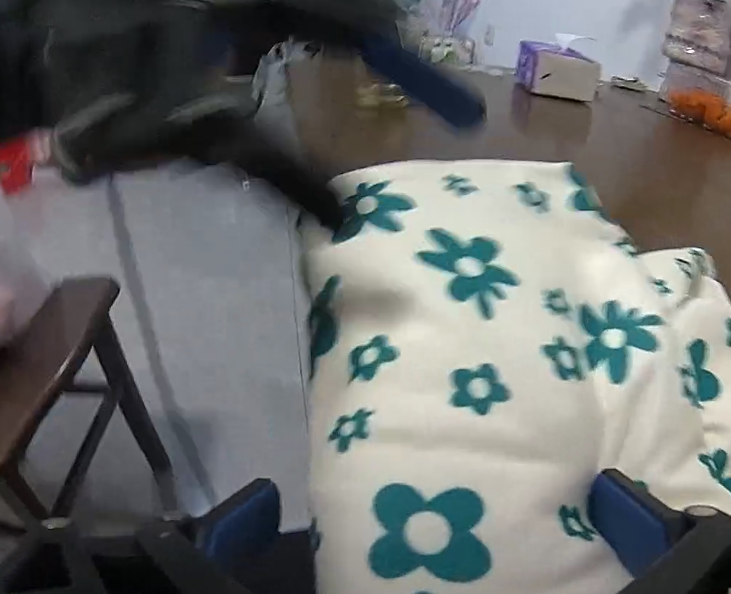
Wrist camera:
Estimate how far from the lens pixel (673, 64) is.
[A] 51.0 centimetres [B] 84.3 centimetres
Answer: B
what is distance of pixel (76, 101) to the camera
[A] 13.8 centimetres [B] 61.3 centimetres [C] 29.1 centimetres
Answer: A
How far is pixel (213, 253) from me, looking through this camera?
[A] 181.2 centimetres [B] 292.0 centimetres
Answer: A
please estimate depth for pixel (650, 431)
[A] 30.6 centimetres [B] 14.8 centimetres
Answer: B
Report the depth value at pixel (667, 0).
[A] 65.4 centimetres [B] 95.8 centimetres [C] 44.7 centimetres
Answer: B
